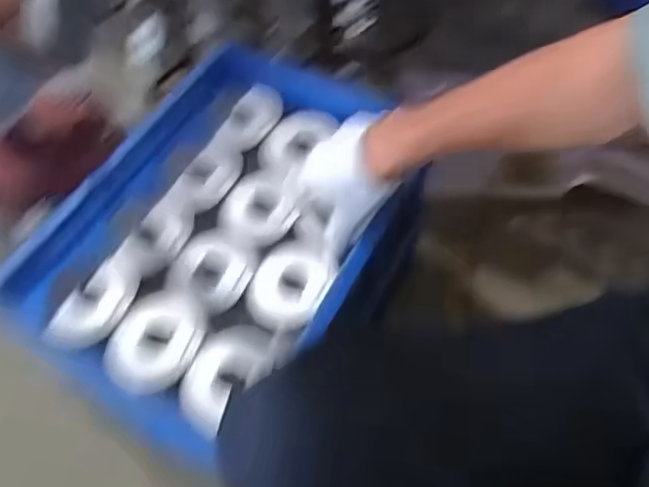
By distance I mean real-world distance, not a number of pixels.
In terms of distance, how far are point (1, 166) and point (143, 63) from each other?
261mm

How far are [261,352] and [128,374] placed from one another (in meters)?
0.12

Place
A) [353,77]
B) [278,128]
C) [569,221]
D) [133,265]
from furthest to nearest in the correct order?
1. [353,77]
2. [569,221]
3. [278,128]
4. [133,265]

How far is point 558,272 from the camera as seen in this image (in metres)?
0.82

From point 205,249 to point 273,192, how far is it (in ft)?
0.32

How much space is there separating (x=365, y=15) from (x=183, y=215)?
1.584ft

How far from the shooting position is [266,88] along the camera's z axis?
680mm

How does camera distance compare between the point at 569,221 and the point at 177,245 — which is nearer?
the point at 177,245

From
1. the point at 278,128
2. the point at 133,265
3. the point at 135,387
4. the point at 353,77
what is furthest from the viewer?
the point at 353,77

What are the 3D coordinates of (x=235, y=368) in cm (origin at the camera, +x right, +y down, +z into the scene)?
(-8.3, 11.7, 53.3)

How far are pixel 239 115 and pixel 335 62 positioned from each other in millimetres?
359

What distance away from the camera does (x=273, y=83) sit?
0.67 metres

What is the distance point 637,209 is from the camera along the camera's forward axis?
845mm

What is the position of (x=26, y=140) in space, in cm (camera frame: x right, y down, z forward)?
(-39.1, -13.6, 76.0)

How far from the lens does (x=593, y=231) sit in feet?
2.73

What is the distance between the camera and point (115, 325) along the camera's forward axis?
1.827ft

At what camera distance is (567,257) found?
0.82 m

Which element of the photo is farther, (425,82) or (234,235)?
(425,82)

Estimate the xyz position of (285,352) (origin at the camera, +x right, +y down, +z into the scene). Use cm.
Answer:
(-3.7, 10.5, 54.2)

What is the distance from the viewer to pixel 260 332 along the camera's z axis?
54.9 centimetres

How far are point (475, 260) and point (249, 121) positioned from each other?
0.40 meters

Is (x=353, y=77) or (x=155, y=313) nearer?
(x=155, y=313)

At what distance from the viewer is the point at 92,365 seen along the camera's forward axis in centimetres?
53.6
